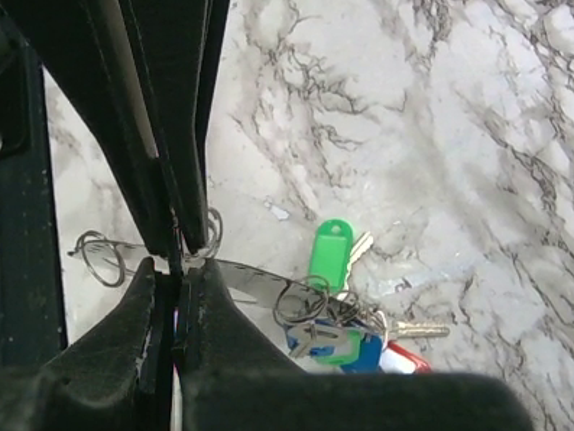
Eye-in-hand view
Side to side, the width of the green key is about 0.8 inches.
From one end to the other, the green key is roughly 1.7 inches.
